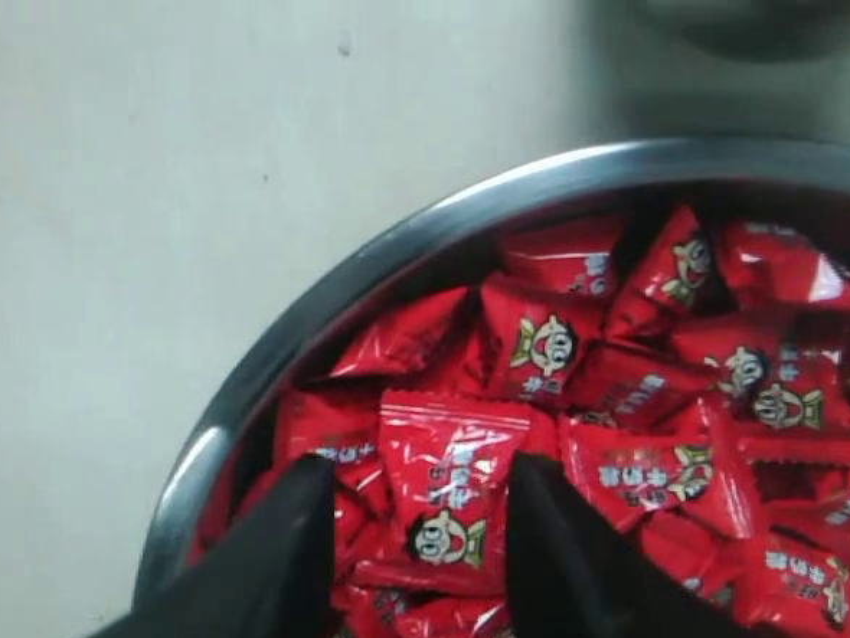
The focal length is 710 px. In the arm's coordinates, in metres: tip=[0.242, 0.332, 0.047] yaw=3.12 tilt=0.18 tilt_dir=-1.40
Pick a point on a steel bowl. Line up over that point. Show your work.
Steel bowl: pixel (823, 187)
Going straight down, the gripper lands at: (425, 437)
Offset right in the picture ≈ 0.074 m
Offset up in the picture ≈ 0.054 m
Picture right, in the arm's axes = (cos(yaw), sin(yaw)) = (cos(3.12), sin(3.12)) = (-1.000, 0.022)
Picture up, in the arm's axes = (-sin(yaw), cos(yaw)) = (-0.022, -1.000)
Move = offset right · picture right + offset up · picture up = 0.074 · (-1.000, 0.022) + 0.054 · (-0.022, -1.000) = (-0.075, -0.052) m
Goal = tip + move = (0.242, 0.332) + (-0.075, -0.052) = (0.167, 0.280) m
Length of the move = √((-0.075)² + (-0.052)²) = 0.091 m
Lined up already (within 0.02 m)? 0.091 ≥ 0.02, so no
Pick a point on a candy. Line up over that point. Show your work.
Candy: pixel (564, 258)
Going straight down, the gripper lands at: (425, 437)
Offset right in the picture ≈ 0.029 m
Offset up in the picture ≈ 0.038 m
Picture right, in the arm's axes = (cos(yaw), sin(yaw)) = (cos(3.12), sin(3.12)) = (-1.000, 0.022)
Picture up, in the arm's axes = (-sin(yaw), cos(yaw)) = (-0.022, -1.000)
Move = offset right · picture right + offset up · picture up = 0.029 · (-1.000, 0.022) + 0.038 · (-0.022, -1.000) = (-0.030, -0.037) m
Goal = tip + move = (0.242, 0.332) + (-0.030, -0.037) = (0.212, 0.295) m
Length of the move = √((-0.030)² + (-0.037)²) = 0.048 m
Lined up already (within 0.02 m)? 0.048 ≥ 0.02, so no
